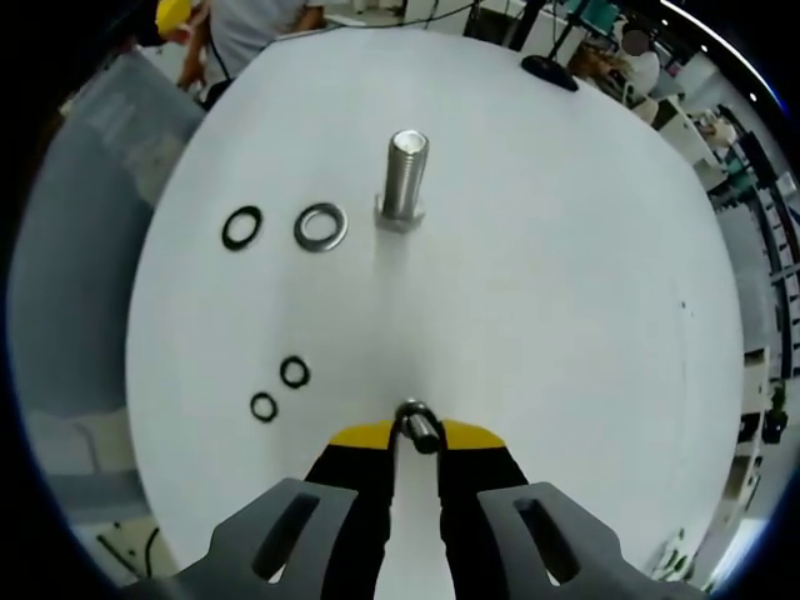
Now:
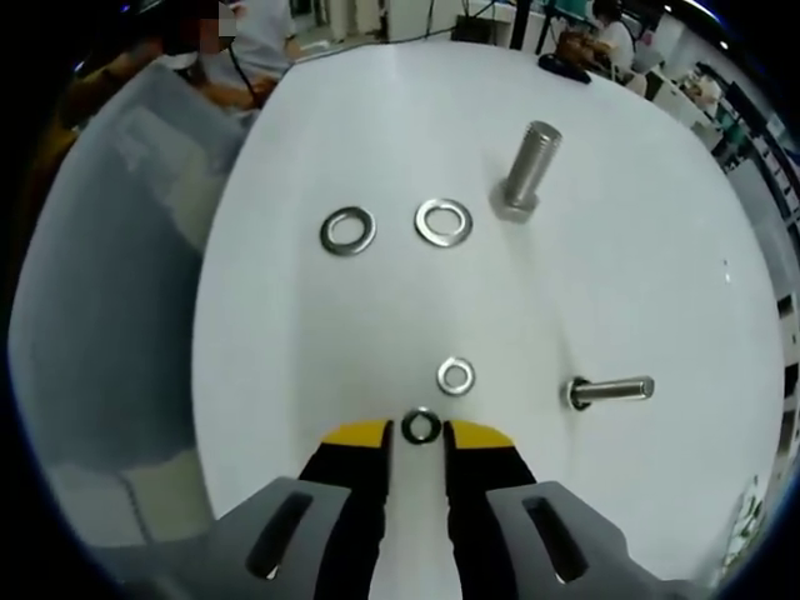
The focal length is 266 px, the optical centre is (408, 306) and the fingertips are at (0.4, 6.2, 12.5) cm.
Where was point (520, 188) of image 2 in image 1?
[398, 200]
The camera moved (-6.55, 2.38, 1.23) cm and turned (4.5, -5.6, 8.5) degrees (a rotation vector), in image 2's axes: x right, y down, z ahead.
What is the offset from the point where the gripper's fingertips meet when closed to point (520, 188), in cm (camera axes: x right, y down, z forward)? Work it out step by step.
Same point in image 1: (398, 200)
Lens distortion: too large to triangulate
Depth ~ 13.4 cm
Right of the camera ~ 6.5 cm
Down from the camera ~ -6.9 cm
Offset = (right, down, depth) - fingertips = (6.5, -6.9, 13.4) - (0.4, 6.2, 12.5) = (6.1, -13.1, 0.9) cm
Between the fingers? no
